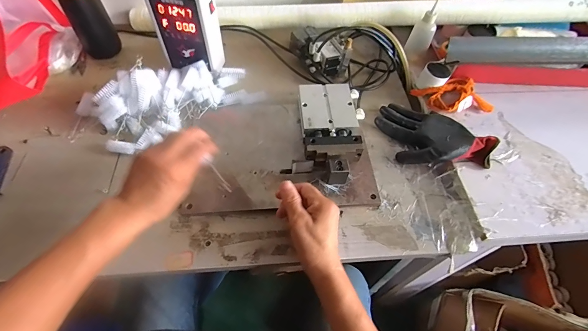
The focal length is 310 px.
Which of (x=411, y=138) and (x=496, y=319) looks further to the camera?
(x=496, y=319)

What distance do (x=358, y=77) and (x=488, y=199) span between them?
1.173 feet

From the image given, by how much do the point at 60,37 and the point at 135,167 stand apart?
0.494 metres

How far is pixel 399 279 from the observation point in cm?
90.8

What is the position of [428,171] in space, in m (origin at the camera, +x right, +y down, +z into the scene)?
(0.238, 0.010, 0.540)

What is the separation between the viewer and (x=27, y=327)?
0.310 metres

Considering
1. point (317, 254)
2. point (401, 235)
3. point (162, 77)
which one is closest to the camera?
point (317, 254)

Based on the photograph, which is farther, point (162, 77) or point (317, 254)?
point (162, 77)

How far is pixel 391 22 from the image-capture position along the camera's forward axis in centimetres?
69.1

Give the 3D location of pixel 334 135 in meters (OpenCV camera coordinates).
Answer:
(0.069, -0.052, 0.529)

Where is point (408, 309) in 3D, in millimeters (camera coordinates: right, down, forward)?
(378, 476, 1011)

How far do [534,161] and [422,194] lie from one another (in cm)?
22.0

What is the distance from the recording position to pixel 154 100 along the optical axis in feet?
1.861

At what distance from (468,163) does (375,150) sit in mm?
157

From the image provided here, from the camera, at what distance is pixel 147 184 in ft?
1.263

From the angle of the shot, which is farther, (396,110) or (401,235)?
(396,110)

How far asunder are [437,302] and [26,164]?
1.069 m

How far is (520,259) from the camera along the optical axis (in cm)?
91.1

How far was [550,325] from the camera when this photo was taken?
2.588ft

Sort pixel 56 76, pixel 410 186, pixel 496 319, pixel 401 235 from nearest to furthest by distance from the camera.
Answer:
pixel 401 235
pixel 410 186
pixel 56 76
pixel 496 319

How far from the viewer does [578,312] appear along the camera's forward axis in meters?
1.020

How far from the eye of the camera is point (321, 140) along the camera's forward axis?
513mm

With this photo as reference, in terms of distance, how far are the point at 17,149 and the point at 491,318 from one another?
1092 mm
